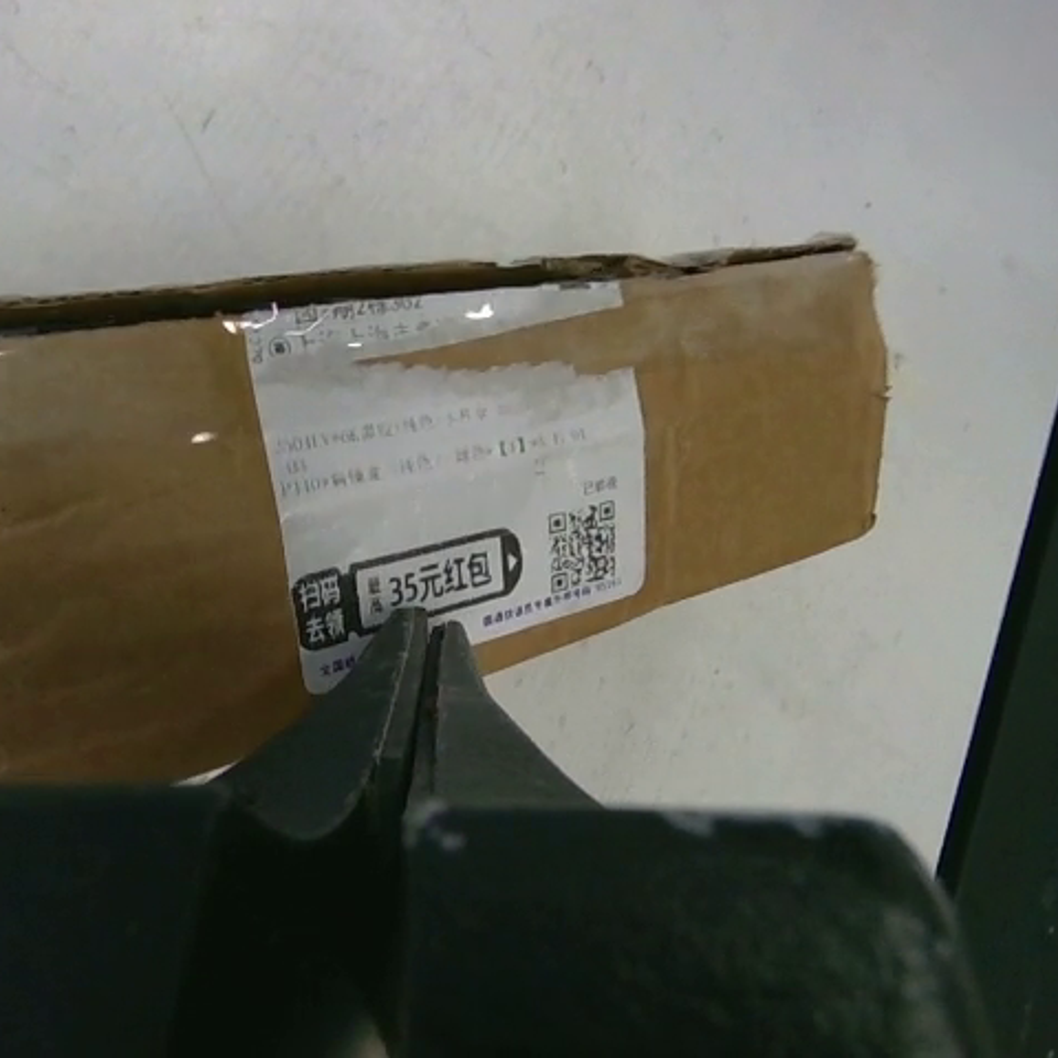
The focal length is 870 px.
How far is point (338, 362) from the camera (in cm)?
13.8
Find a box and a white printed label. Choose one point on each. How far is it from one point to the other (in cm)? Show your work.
Box: pixel (23, 574), depth ~ 12.1 cm
White printed label: pixel (477, 497), depth ~ 15.2 cm
Offset in the image plane ~ 6.6 cm
Depth offset = 15.2 - 12.1 = 3.1 cm
Total distance = sqrt(offset in the image plane**2 + depth offset**2) = sqrt(6.6**2 + 3.1**2) = 7.3 cm
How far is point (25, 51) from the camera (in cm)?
19.2
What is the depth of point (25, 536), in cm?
12.0
